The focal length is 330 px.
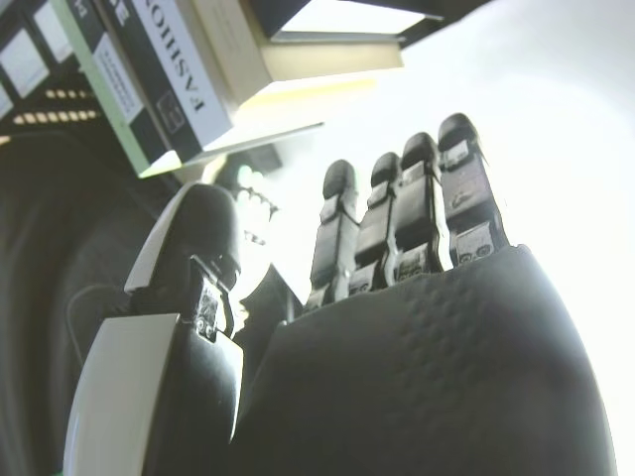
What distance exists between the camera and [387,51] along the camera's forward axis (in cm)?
24.2

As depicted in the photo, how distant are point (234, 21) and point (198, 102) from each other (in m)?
0.05

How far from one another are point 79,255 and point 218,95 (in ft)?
2.46

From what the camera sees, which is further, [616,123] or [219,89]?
[616,123]

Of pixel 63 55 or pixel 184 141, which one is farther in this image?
pixel 63 55

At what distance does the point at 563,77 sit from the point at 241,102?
34.0cm

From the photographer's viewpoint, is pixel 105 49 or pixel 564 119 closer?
pixel 105 49

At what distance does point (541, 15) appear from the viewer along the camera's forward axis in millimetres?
318

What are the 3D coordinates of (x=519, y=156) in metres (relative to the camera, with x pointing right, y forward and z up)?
(0.212, 0.384, 0.114)

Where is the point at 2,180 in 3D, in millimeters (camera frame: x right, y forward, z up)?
(-692, 650, 147)

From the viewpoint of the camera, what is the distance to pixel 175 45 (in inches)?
6.68

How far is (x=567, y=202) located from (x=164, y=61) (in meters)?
0.42

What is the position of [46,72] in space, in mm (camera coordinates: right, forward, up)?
(-316, 341, 194)

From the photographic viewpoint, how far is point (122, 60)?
197 mm

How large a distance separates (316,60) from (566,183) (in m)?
0.33

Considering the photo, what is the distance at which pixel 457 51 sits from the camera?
366 millimetres

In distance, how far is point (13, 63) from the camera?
34.9cm

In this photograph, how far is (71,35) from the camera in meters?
0.22

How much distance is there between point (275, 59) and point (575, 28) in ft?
1.07

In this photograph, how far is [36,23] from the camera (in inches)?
12.56

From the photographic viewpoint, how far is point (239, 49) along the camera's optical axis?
0.16m
